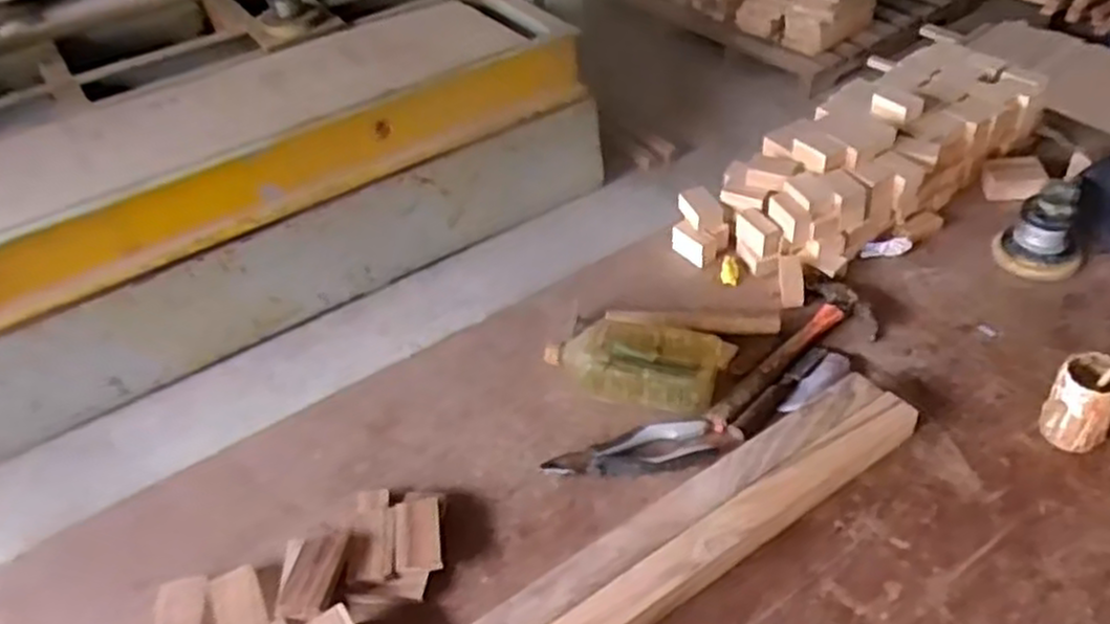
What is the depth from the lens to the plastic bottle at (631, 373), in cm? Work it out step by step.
Edge pixels: (546, 350), (716, 388)
Real size parallel to the image plane ≈ 21.4 cm
Apparent size = √((716 − 546)² + (388 − 350)²) = 174 px
Focal length ≈ 810 px
Depth = focal length × real size / apparent size = 810 × 21.4 / 174 = 99.6 cm
